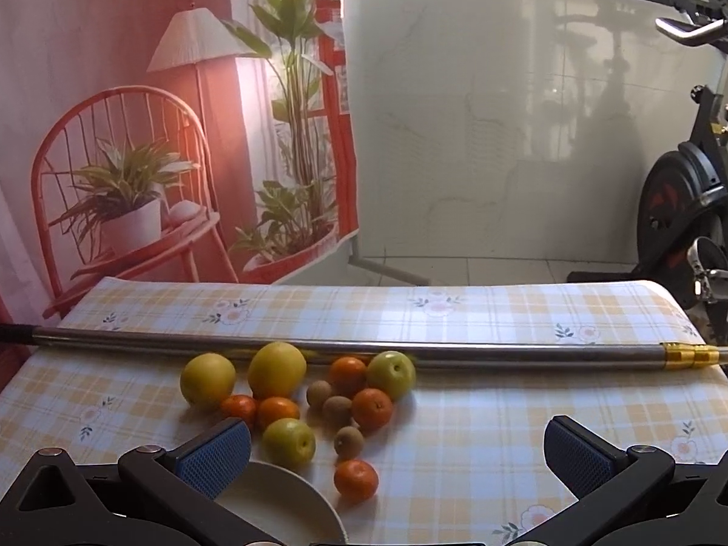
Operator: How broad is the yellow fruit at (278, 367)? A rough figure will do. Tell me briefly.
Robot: Maybe 6 centimetres.
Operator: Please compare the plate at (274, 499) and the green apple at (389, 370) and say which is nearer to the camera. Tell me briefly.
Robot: The plate, I think.
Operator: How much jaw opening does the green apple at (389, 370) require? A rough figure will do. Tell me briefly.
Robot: The green apple at (389, 370): about 5 centimetres.
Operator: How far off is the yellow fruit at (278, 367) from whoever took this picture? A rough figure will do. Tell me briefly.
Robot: About 42 centimetres from the camera.
